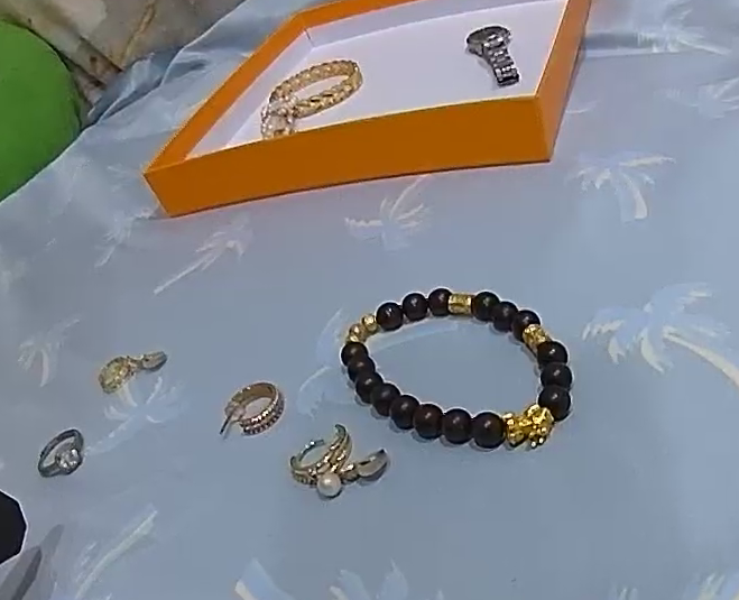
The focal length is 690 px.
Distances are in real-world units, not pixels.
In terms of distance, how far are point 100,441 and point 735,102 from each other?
290mm

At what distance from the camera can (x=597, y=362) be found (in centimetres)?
17.6

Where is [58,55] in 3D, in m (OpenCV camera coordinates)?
(-0.339, -0.274, 0.664)

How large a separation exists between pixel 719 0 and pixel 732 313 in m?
0.267

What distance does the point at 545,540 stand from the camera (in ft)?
0.448

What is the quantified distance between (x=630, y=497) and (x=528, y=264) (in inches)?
3.97

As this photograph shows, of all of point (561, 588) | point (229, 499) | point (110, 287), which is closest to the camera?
point (561, 588)

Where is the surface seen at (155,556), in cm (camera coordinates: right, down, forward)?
(-6.0, 6.5, 17.3)

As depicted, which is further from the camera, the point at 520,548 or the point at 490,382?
the point at 490,382

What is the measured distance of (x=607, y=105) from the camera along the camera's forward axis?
1.004 feet

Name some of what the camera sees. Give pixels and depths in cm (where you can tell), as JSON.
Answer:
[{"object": "gold clasp earring", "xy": [130, 369], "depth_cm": 25.4}, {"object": "dark bead bracelet", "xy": [458, 369]}, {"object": "gold bracelet", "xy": [312, 86]}, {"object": "silver ring", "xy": [59, 451]}, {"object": "silver watch", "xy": [493, 53], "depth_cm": 36.1}, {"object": "pearl earring", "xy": [333, 467], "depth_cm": 17.4}]

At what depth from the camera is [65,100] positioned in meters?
0.631

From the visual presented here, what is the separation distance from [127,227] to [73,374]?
0.131 metres

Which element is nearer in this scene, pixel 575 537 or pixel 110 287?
pixel 575 537

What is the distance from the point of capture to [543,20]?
39.6cm

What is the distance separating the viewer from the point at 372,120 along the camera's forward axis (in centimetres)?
29.2

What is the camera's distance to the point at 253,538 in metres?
0.166

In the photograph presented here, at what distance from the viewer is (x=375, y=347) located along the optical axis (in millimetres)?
212
